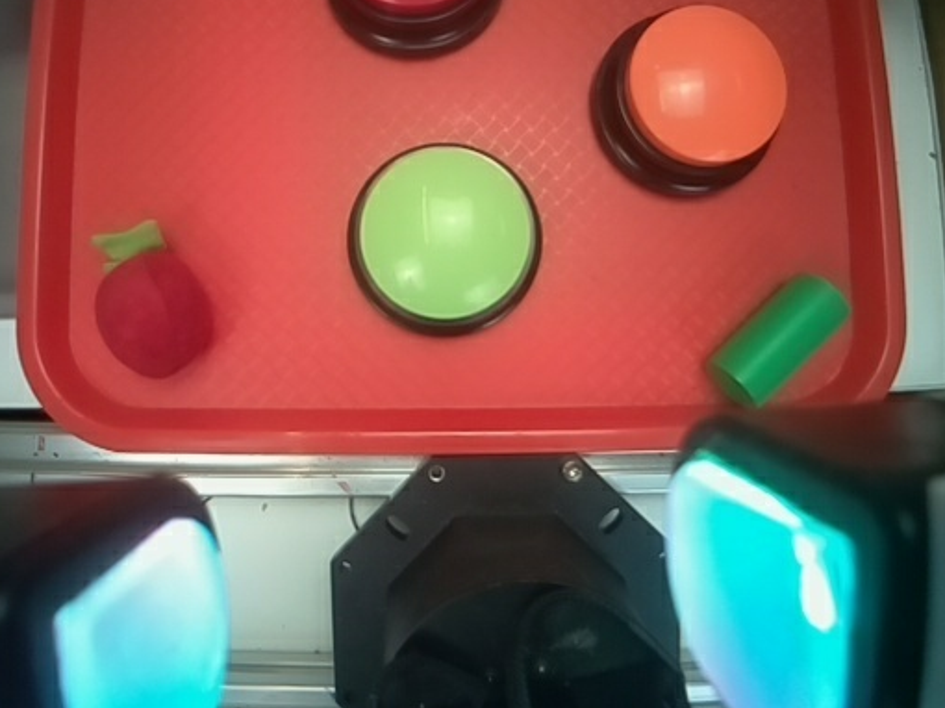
How far from the orange button at pixel (690, 101) is the red tray at pixel (262, 115)?

Approximately 19.3 cm.

I'm wondering whether the green cylinder is less wide than 6 cm. (Y/N)

Y.

The pale green button at pixel (445, 236): how wide?

Approximately 8.1 cm.

Does the strawberry toy have a width larger than 1.8 cm? (Y/N)

Y.

How big is the green cylinder along its longest side?

Approximately 6.6 cm.

I'd like the distance from the camera to the red tray.

Approximately 28.5 cm.

